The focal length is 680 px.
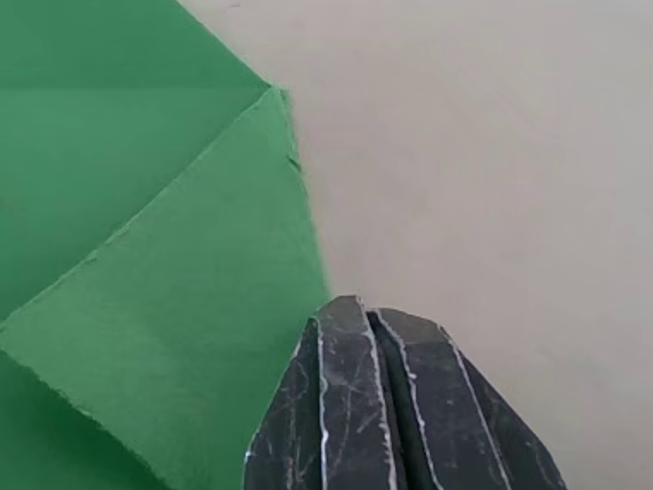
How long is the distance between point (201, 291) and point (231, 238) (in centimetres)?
1.2

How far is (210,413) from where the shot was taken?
9.4 centimetres

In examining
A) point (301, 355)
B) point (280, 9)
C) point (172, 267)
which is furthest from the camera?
point (280, 9)

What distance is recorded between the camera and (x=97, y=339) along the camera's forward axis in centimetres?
9.8

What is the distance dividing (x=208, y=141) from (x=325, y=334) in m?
0.06

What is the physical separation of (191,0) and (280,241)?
0.224 ft

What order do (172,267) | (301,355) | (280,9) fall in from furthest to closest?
(280,9) > (172,267) > (301,355)

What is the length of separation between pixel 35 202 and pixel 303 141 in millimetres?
49

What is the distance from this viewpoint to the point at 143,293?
104 millimetres

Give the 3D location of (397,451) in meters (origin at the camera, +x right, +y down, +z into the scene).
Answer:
(0.007, 0.019, 0.063)

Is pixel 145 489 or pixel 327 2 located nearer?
pixel 145 489

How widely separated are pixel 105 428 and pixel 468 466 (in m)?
0.05

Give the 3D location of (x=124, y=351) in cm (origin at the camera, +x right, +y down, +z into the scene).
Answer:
(-2.9, 1.5, 9.8)

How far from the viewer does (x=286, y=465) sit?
6.3cm

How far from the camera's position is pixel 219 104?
0.435 ft

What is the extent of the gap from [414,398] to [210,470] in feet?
0.12

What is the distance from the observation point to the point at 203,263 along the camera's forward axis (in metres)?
0.11

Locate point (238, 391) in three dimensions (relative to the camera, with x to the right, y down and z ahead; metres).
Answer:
(-0.013, 0.021, 0.096)

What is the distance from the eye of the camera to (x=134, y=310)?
102 mm

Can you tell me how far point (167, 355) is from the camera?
0.322ft

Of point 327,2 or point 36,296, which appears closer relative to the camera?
point 36,296

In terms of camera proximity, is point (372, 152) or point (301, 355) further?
point (372, 152)

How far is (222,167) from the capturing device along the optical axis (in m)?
0.12
